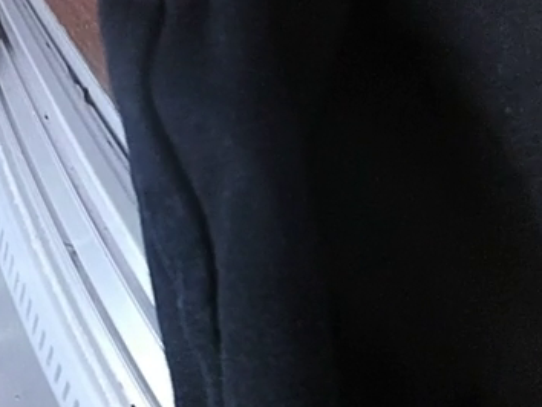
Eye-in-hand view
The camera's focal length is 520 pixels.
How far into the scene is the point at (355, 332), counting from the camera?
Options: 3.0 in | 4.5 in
4.5 in
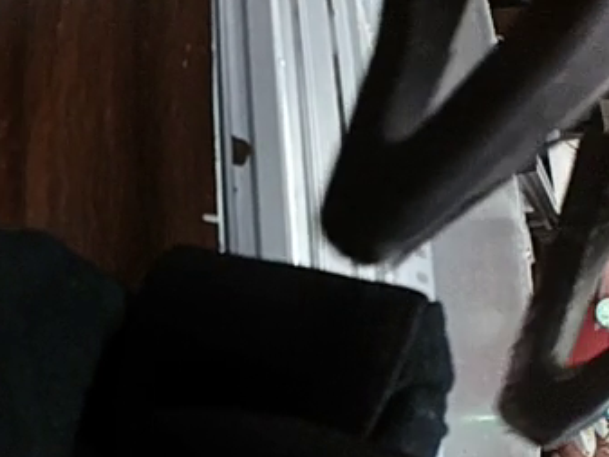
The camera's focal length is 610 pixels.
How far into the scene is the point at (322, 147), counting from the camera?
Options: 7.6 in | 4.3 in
7.6 in
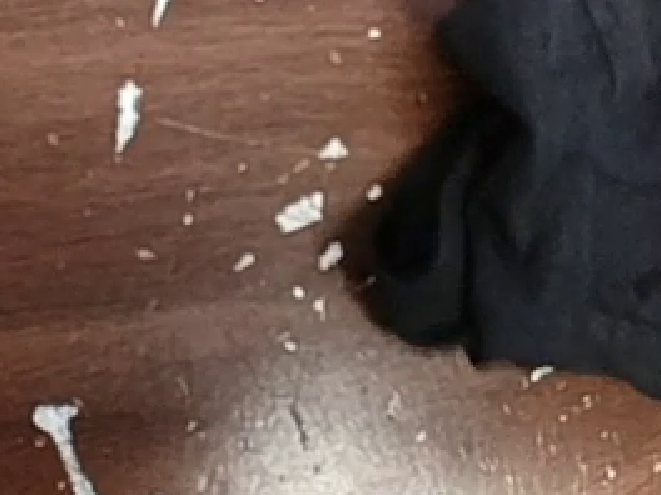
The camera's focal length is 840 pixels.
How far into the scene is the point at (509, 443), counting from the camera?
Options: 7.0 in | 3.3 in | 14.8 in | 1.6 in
7.0 in
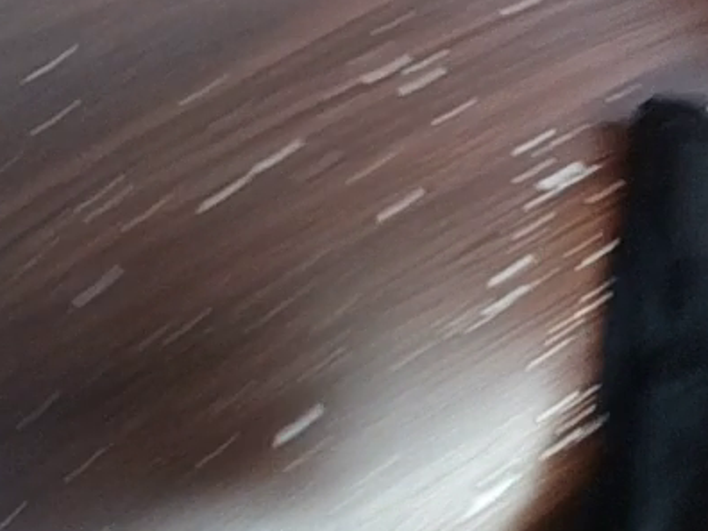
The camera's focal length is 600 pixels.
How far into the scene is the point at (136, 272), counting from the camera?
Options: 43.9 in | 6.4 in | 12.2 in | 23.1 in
6.4 in
